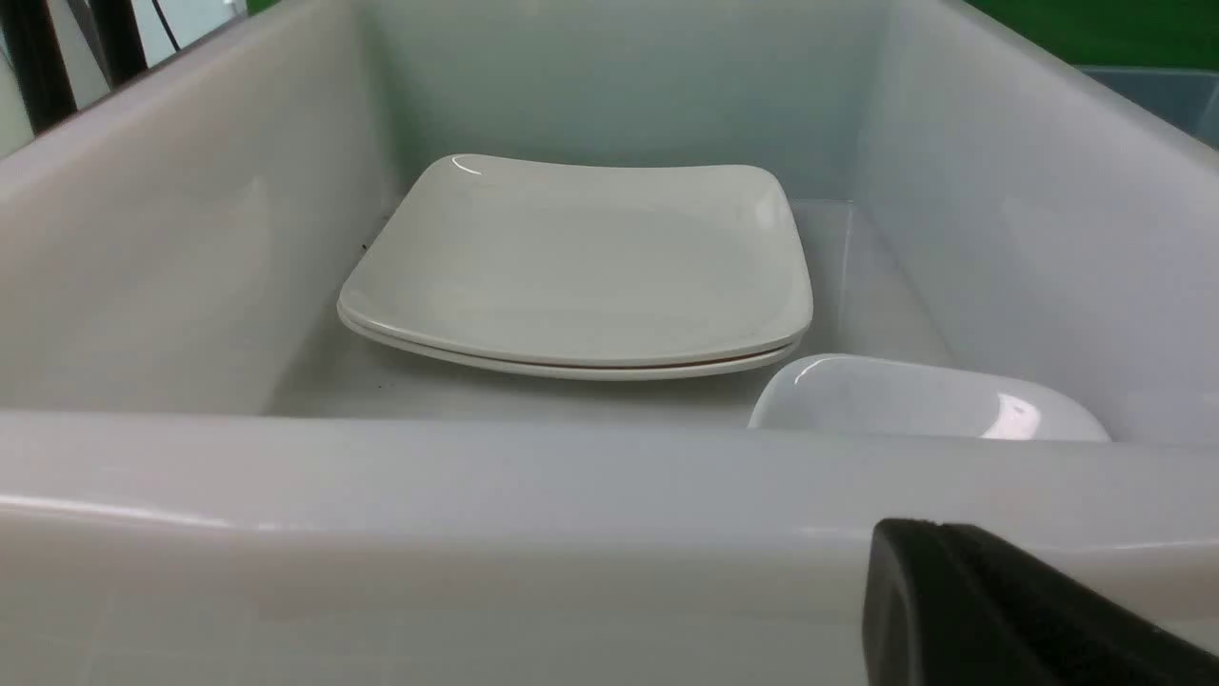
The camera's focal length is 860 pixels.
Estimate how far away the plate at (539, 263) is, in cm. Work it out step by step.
Real size ≈ 23.3 cm
Opposite edges: (366, 254), (806, 272)
Size in pixels = √((806 - 366)² + (272 - 254)²) = 440 px
Depth = focal length × real size / size in pixels = 860 × 23.3 / 440 = 45.5 cm
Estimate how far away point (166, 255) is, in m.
0.32
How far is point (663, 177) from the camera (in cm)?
56.3
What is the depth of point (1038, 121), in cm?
37.8
